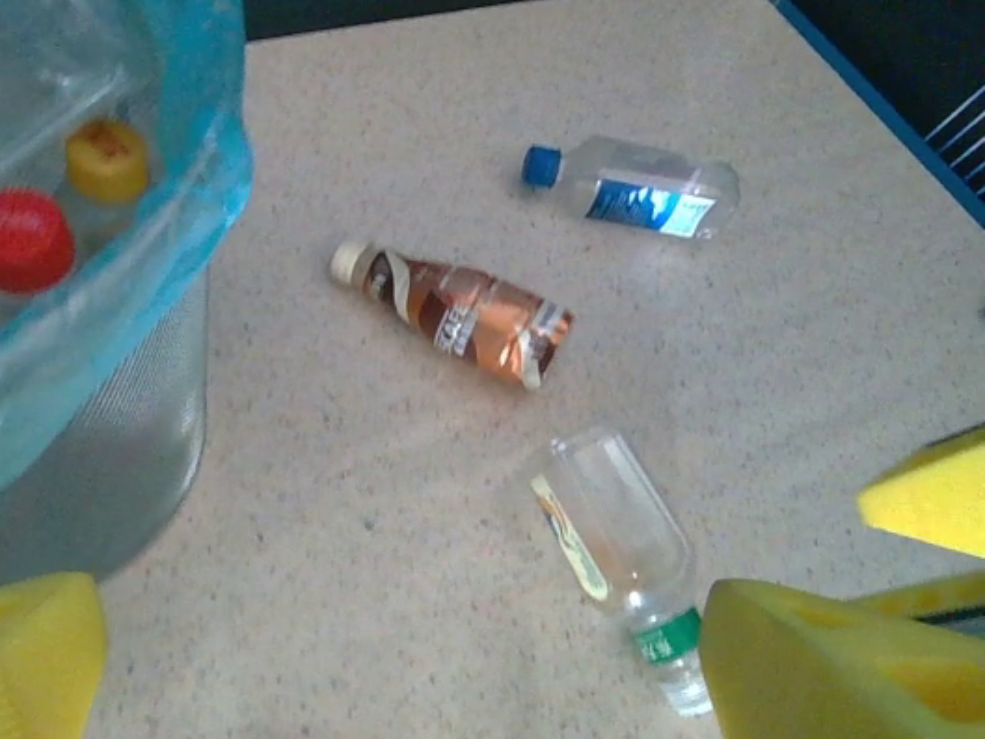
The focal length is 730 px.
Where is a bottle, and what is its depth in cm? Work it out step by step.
Position in the image: (615, 181)
Edges: (524, 163), (735, 206)
Size in the image = sqrt((735 - 524)**2 + (206 - 163)**2) = 215 px
Actual size ~ 16.5 cm
Distance from the camera = focal length * actual size / size in the image = 730 * 16.5 / 215 = 56.0 cm
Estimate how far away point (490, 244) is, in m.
0.56
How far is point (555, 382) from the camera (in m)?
0.51
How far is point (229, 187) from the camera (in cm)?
20.2
